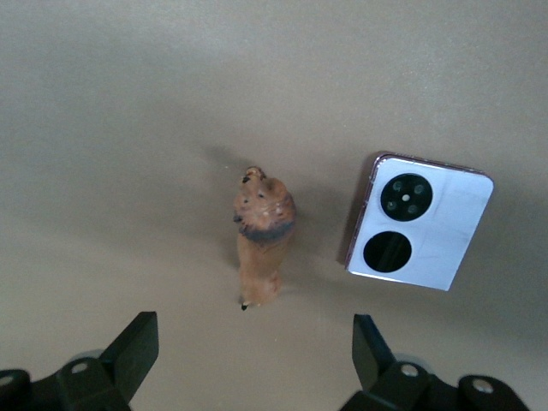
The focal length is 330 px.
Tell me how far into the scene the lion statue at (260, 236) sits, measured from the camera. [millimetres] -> 165 mm
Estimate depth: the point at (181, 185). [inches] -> 9 in
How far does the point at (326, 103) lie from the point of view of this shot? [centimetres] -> 21 cm
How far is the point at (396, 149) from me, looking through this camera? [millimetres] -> 214 mm
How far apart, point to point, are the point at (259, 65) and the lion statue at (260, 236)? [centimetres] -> 11 cm
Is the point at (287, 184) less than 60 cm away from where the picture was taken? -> yes
